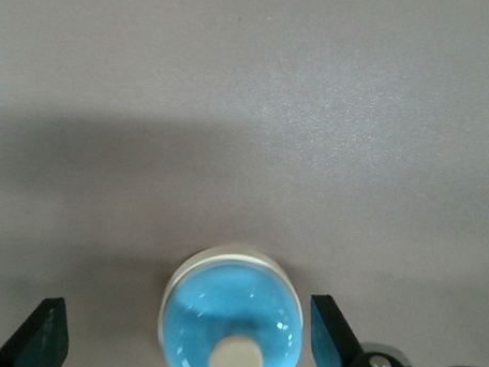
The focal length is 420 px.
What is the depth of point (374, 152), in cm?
19.0
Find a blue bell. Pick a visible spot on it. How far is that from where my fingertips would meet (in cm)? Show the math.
Where the fingertips would meet: at (188, 304), depth ≈ 16.4 cm
Blue bell: at (232, 340), depth ≈ 15.4 cm
Ahead = object depth - fingertip depth = 15.4 - 16.4 = -1.0 cm
Right of the fingertips ≈ 1.7 cm
Down from the fingertips ≈ 1.0 cm
Total distance = sqrt(ahead^2 + right^2 + down^2) = sqrt((-1.0)^2 + 1.7^2 + 1.0^2) = 2.2 cm
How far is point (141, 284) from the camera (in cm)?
19.1
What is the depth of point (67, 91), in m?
0.186
